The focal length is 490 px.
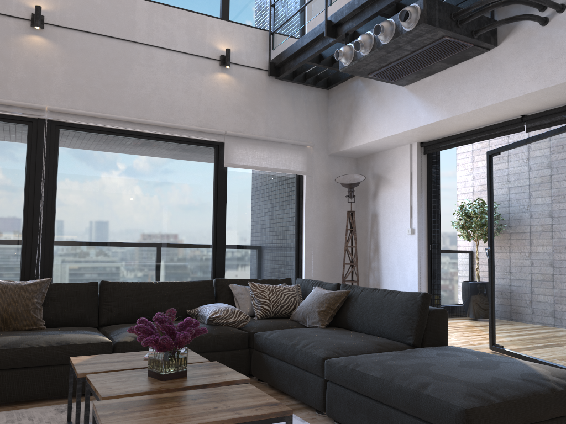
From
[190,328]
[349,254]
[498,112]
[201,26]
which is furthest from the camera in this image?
[349,254]

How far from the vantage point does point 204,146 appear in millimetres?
4904

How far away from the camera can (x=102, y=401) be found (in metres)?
1.87

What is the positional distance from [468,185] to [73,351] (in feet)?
22.8

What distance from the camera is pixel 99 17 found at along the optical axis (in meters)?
4.42

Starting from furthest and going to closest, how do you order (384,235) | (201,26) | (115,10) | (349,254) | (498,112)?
1. (349,254)
2. (384,235)
3. (201,26)
4. (115,10)
5. (498,112)

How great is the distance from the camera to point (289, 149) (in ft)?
17.3

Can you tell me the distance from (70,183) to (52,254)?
64 cm

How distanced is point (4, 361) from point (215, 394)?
1623 mm

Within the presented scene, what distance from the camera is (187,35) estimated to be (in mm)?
4814

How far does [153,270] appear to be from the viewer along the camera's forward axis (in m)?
4.61

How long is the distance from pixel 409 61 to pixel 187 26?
226 cm

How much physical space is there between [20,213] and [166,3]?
2.43m

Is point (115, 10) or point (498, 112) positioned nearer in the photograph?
point (498, 112)

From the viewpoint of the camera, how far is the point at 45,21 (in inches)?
166

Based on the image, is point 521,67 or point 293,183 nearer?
point 521,67

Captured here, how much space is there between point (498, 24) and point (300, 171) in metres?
2.52

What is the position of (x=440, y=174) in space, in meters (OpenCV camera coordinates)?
(13.57, -3.90, 42.14)

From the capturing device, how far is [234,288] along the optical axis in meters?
4.29

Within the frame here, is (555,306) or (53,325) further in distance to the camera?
(555,306)

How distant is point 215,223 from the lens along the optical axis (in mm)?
4910

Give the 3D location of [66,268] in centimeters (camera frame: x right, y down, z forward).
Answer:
(-188, 43, 426)

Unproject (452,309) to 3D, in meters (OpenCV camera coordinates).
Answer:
(2.66, 1.41, 7.70)
